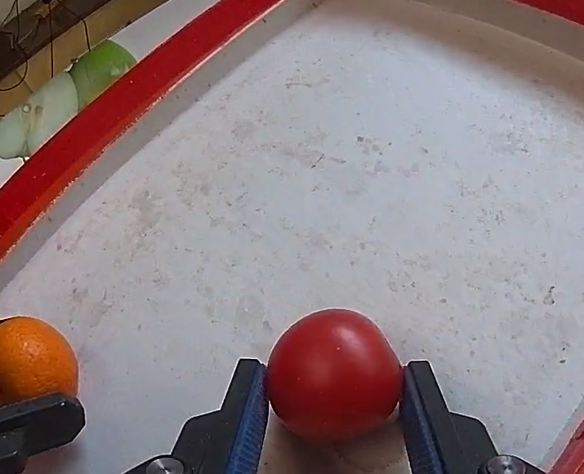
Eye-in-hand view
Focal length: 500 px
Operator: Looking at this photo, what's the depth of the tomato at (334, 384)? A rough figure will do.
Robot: 11 centimeters.
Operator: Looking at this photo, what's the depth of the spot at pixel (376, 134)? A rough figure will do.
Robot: 18 centimeters.
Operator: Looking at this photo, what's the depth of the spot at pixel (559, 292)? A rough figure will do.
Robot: 13 centimeters.
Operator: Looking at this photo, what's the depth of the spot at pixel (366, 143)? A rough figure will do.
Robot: 18 centimeters.
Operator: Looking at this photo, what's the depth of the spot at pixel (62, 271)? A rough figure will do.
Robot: 19 centimeters.
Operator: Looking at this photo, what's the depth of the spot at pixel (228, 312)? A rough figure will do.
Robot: 16 centimeters.
